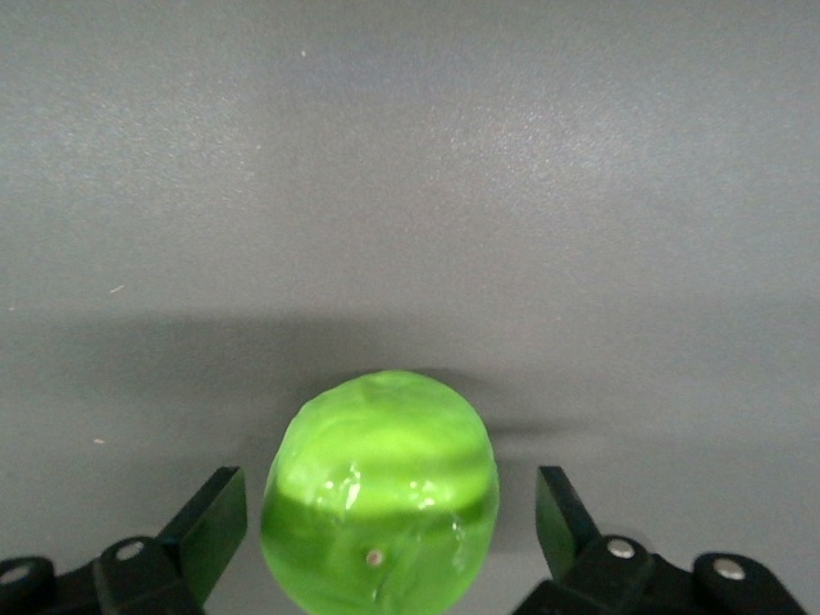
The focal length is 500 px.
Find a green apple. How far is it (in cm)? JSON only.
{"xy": [379, 511], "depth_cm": 12.3}
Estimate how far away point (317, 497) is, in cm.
12.6
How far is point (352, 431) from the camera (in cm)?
13.3
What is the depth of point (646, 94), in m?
0.176
